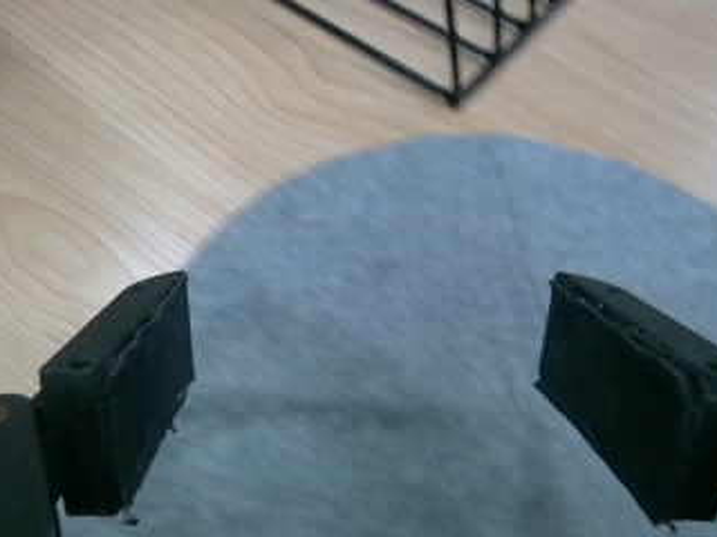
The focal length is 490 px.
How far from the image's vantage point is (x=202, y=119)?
18.1 centimetres

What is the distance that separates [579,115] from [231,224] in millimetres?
150

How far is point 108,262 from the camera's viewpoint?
0.486 ft

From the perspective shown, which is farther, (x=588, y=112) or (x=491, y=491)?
(x=588, y=112)

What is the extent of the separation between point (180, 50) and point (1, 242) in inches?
4.15

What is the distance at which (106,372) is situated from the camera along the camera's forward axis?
62 mm

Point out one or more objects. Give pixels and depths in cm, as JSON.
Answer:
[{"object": "grey fabric", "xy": [433, 336], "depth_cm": 14.9}]

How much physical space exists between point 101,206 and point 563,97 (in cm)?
18.8

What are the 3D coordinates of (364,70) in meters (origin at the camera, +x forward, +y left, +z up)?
(0.205, -0.002, 0.083)

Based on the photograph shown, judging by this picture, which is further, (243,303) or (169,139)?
(169,139)

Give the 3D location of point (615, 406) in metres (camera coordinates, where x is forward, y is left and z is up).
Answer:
(0.079, -0.040, -0.022)

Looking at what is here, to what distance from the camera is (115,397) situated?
0.063 m

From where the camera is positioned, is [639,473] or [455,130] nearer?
[639,473]

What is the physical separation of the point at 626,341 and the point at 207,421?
0.100 meters

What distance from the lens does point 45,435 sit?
60mm

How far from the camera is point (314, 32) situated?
213 mm

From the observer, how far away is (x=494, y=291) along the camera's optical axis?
15.9 centimetres

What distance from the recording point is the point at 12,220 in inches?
5.93
